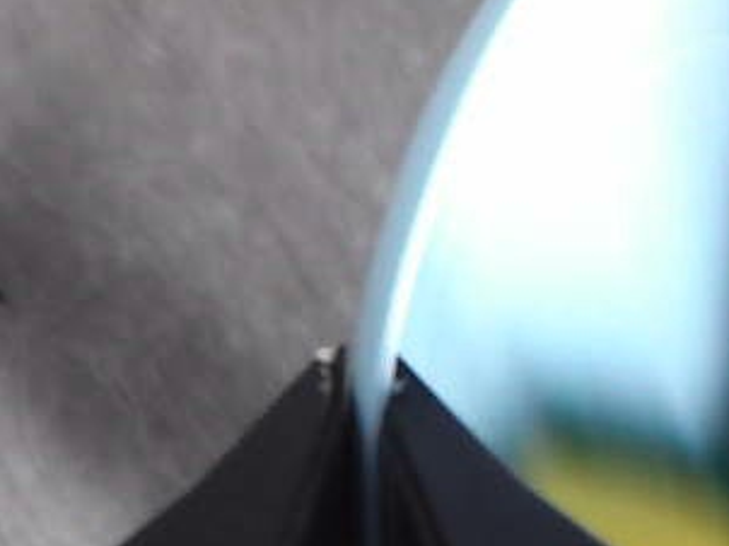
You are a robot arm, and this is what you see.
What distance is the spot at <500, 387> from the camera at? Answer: About 15 cm.
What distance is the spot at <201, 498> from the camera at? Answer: About 10 cm.
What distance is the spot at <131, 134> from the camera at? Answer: About 29 cm.
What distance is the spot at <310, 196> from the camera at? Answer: About 31 cm.
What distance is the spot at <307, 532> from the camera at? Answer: About 10 cm.
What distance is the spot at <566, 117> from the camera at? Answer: About 15 cm.
